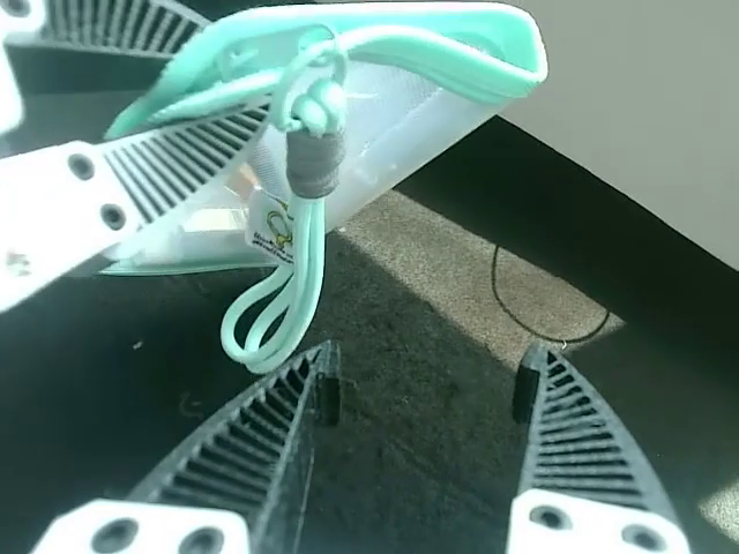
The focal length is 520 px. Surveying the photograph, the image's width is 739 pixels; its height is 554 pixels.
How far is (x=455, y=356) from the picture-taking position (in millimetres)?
379

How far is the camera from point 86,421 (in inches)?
12.66

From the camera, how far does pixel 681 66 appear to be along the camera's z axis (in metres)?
0.35

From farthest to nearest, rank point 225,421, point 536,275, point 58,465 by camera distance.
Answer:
point 536,275
point 58,465
point 225,421

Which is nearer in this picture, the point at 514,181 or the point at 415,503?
the point at 415,503

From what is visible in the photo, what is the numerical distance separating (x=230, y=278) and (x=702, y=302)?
37.8 centimetres

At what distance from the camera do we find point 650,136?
1.307ft

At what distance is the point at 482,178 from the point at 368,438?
252 millimetres

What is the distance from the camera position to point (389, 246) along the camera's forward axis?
1.382ft

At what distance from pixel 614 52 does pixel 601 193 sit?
0.14m

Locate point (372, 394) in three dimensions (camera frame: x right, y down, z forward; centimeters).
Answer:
(0.6, 8.6, 35.9)

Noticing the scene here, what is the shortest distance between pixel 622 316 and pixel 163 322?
1.134ft

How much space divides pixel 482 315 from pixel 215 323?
0.20 metres

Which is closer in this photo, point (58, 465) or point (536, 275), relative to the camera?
point (58, 465)

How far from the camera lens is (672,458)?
36.1cm

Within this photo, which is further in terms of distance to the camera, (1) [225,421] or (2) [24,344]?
(2) [24,344]

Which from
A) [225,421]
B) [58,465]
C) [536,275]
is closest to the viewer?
[225,421]

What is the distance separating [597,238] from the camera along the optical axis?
45.1 centimetres

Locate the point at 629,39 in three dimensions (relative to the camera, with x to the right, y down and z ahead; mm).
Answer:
(181, -156, 358)

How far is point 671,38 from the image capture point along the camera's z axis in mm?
341

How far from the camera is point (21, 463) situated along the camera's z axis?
304 millimetres

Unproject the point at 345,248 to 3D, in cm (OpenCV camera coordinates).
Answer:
(-1.4, -1.6, 41.5)

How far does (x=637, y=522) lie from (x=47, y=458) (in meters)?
0.33
